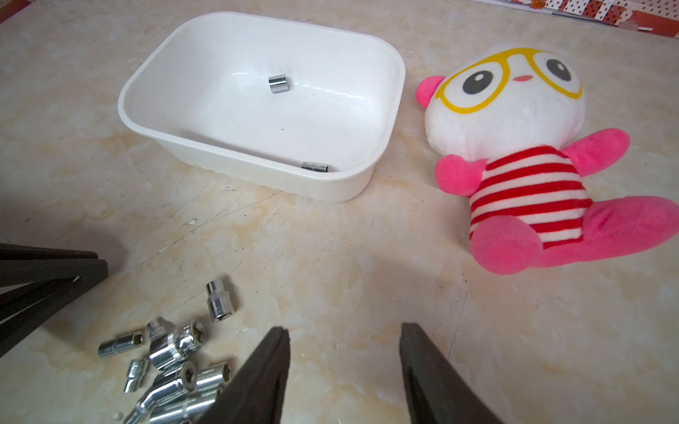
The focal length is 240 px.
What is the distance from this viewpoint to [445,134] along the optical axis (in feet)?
0.70

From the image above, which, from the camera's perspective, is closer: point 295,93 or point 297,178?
point 297,178

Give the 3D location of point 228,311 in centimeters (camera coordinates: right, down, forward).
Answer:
(-9.0, 7.7, 19.2)

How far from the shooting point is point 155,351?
17.1 cm

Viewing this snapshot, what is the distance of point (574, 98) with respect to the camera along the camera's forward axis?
178 mm

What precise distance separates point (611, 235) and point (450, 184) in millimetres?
100

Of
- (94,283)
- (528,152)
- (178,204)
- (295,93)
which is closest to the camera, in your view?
(528,152)

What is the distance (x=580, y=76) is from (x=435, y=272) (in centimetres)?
32.9

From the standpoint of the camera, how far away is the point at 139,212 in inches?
9.46

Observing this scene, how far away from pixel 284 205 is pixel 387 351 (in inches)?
5.98

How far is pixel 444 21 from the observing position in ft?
1.19

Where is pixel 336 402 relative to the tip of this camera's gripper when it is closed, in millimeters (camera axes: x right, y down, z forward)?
(-3, 82, 79)

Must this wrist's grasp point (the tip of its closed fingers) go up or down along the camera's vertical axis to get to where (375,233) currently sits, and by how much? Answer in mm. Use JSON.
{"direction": "up", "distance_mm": 29}

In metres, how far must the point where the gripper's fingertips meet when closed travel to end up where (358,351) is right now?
0.11

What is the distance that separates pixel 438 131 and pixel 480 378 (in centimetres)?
19.0

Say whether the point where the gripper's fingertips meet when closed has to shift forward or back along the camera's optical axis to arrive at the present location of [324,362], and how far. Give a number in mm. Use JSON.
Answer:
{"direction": "forward", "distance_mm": 89}

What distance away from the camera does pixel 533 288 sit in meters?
0.20

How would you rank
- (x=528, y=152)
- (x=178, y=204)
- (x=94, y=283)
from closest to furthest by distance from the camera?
(x=528, y=152) → (x=94, y=283) → (x=178, y=204)

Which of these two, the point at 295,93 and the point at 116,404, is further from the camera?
the point at 295,93

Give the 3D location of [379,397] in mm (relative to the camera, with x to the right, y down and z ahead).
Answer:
(29, 130, 175)

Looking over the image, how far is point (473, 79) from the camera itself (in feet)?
0.66

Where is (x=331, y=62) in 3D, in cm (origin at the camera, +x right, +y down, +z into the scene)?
(-1.0, -15.5, 26.9)

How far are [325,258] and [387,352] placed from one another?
0.284ft

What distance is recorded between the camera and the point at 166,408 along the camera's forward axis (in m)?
0.17

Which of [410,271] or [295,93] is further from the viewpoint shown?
[295,93]

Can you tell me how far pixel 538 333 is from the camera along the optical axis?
0.623ft

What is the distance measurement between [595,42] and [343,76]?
374 millimetres
